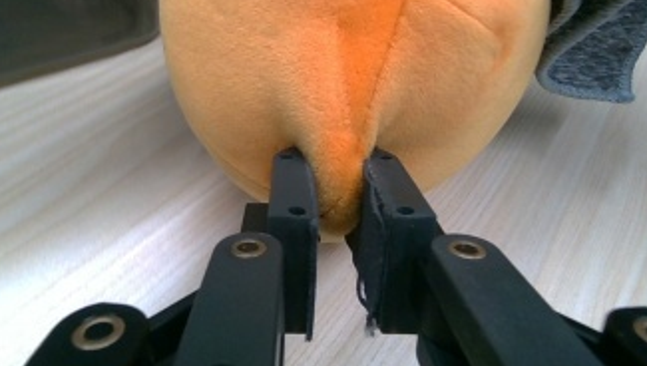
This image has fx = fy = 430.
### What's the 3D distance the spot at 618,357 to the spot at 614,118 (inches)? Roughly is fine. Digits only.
10

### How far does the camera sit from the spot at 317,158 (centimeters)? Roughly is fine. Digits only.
10

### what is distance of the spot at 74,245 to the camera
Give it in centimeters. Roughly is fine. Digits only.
14

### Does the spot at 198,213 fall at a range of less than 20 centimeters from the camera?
Yes

